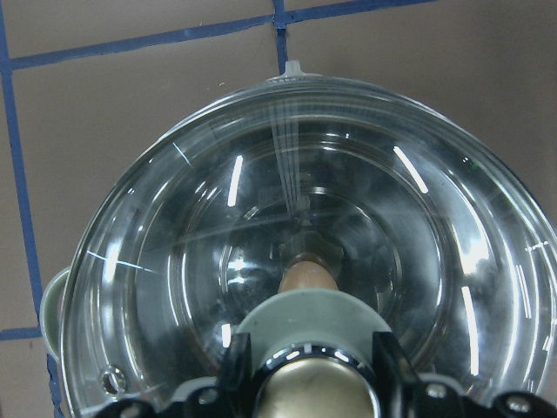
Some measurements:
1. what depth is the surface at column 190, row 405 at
Depth: 0.108 m.
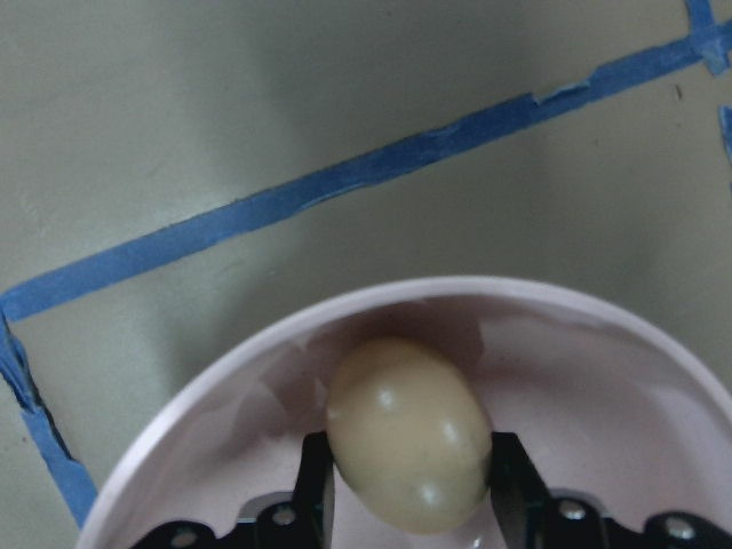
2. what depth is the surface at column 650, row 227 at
Depth: 0.177 m.
